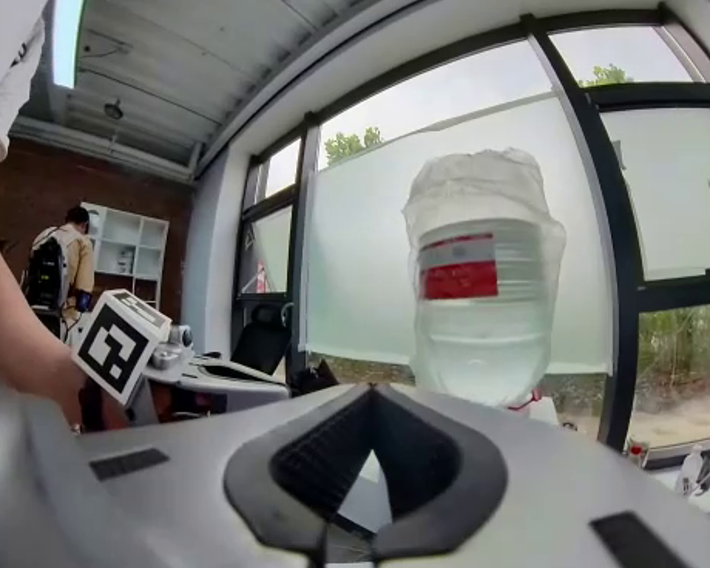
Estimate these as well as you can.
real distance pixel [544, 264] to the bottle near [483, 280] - 10.5 centimetres
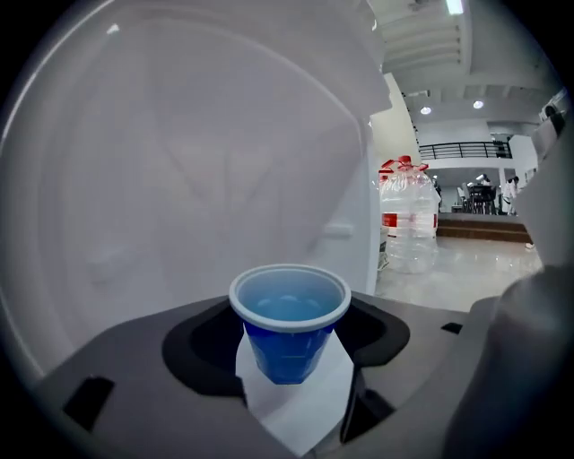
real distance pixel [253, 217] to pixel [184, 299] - 16.1 centimetres
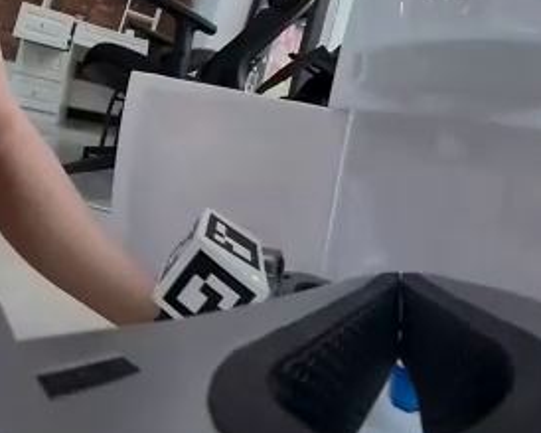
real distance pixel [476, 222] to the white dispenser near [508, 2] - 18.3 centimetres
